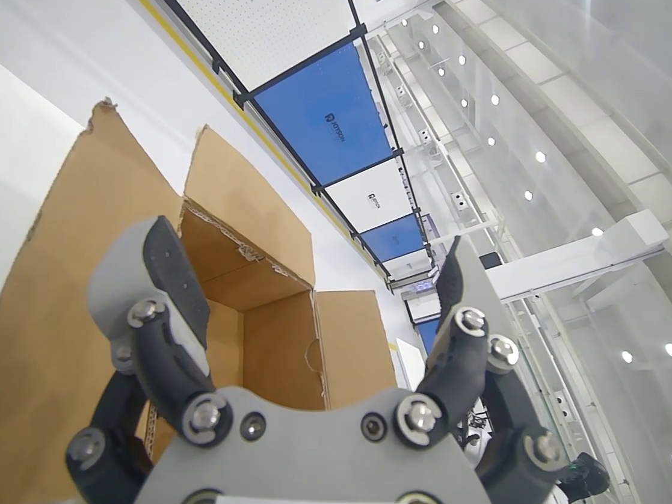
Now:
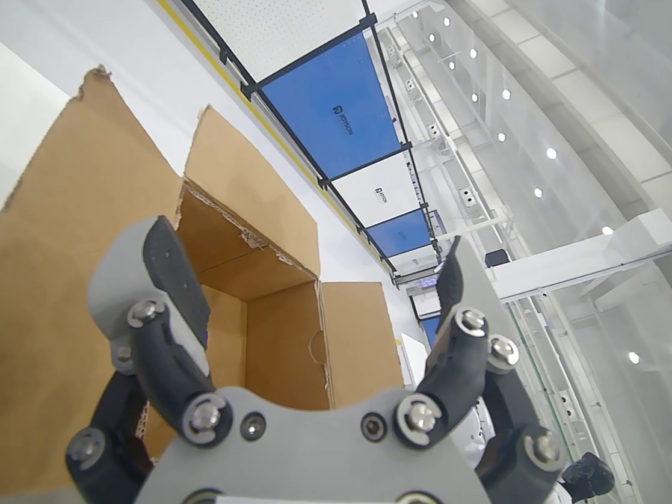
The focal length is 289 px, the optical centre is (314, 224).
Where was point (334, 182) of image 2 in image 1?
[327, 188]
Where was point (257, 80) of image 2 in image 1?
[249, 89]
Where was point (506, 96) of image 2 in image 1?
[495, 101]
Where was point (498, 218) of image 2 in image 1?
[489, 221]
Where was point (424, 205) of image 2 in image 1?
[416, 209]
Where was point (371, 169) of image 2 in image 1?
[364, 175]
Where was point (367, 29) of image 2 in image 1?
[358, 39]
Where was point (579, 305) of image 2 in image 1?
[571, 305]
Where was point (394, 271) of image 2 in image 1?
[388, 276]
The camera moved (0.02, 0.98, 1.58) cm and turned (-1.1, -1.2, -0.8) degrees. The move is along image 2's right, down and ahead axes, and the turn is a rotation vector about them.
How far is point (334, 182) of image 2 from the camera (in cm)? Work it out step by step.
In image 1: (327, 188)
Lens distortion: small
Corrected for the turn = (327, 188) rotated by (1.1, 1.2, 0.8) degrees = (334, 183)
Disparity in y = 183 - 182 = 1 px, too small to triangulate
Depth by eye ≈ 351.6 cm
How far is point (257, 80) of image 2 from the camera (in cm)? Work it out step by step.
In image 1: (249, 89)
Lens distortion: small
Corrected for the turn = (249, 89) rotated by (1.1, 1.2, 0.8) degrees = (257, 82)
Disparity in y = 82 - 80 = 2 px, too small to triangulate
Depth by eye ≈ 236.2 cm
